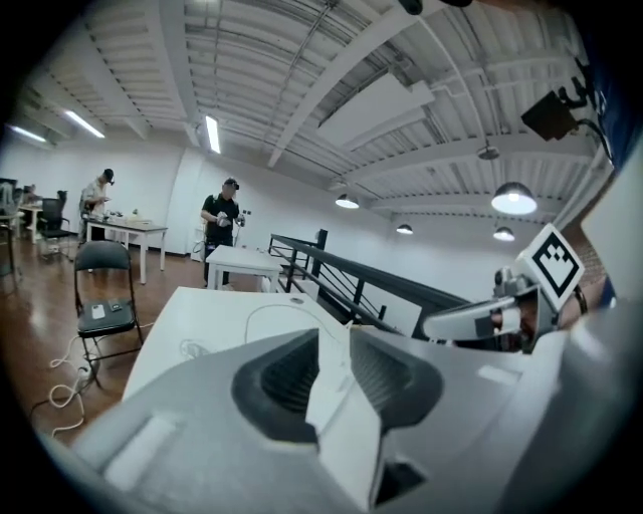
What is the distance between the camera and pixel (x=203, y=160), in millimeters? roughly 2519 millimeters
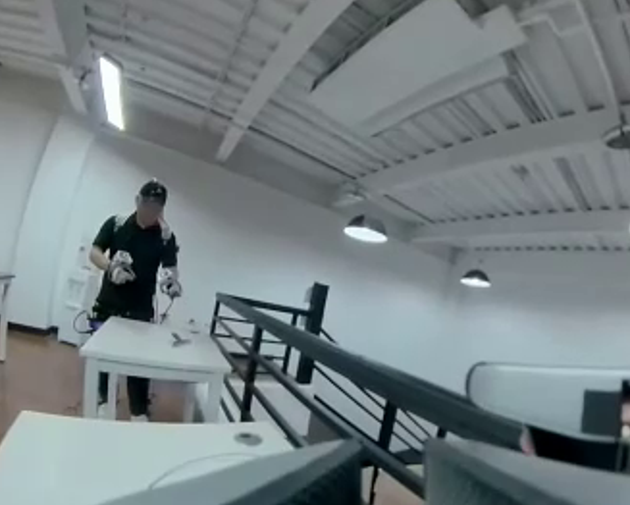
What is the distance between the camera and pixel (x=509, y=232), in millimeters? roughly 3566 millimeters
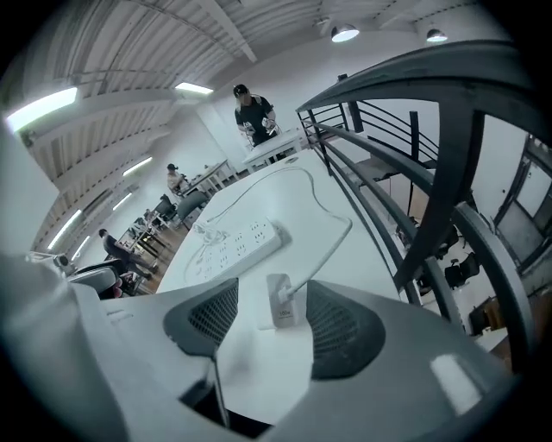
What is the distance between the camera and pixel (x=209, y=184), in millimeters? roughly 3806 millimeters
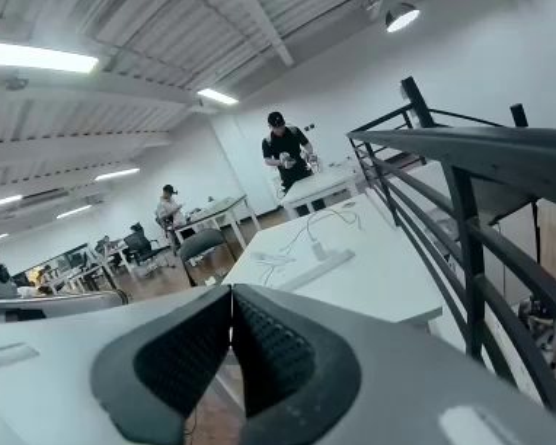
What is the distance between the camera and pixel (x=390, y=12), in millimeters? roughly 1813 millimeters
